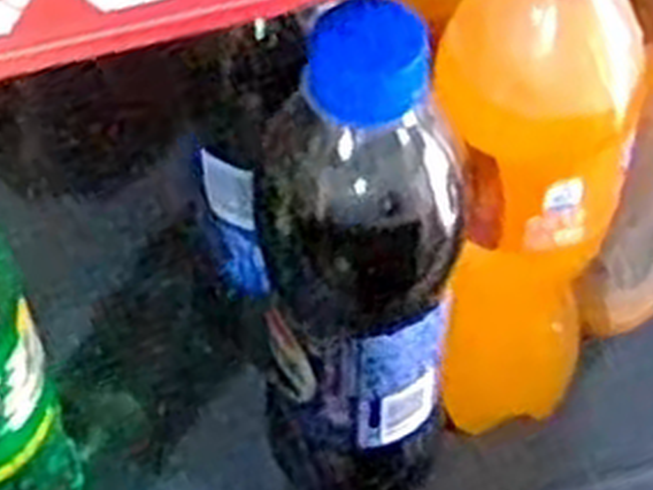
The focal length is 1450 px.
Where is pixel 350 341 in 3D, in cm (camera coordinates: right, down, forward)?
(0.7, 2.9, 43.8)

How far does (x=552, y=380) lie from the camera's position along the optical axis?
21.80 inches

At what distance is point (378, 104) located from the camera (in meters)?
0.378

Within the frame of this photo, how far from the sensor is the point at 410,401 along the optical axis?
18.74 inches

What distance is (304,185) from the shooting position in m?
0.399

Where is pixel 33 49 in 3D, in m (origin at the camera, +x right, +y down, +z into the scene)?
(-0.043, -0.029, 0.218)

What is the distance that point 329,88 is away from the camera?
375 mm

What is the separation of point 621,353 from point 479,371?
133 millimetres

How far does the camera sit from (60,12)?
0.712ft

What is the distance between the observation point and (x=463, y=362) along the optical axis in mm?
537

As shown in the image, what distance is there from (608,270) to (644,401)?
0.400 feet

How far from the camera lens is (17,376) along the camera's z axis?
42.0 cm

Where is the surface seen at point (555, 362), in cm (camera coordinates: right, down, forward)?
(8.7, 4.5, 54.7)

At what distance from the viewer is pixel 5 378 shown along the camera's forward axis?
41.4cm
